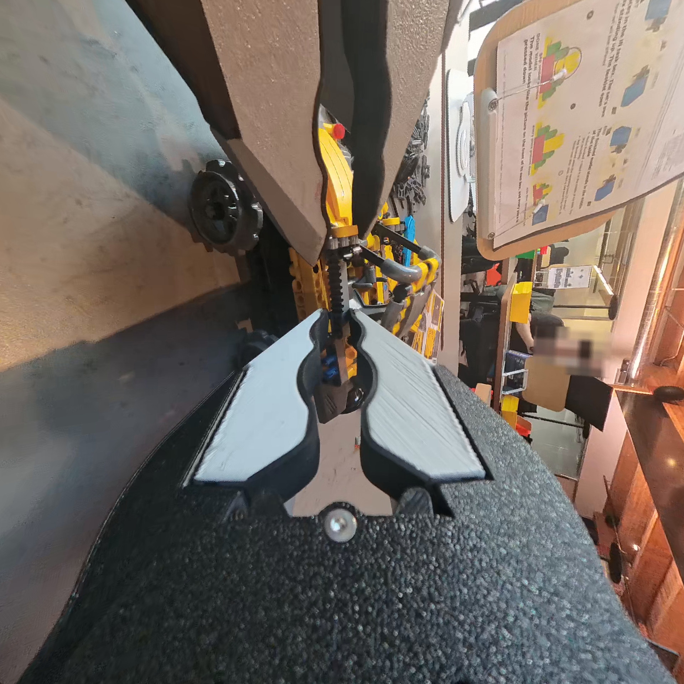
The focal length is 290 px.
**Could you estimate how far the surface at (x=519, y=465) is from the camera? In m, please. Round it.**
approximately 0.07 metres

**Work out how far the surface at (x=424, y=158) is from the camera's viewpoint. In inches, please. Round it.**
approximately 15 inches

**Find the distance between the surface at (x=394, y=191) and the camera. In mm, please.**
approximately 317 millimetres

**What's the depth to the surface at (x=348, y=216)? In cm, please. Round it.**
approximately 13 centimetres

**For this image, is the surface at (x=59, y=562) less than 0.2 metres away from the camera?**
yes

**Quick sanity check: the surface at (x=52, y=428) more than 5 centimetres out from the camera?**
yes

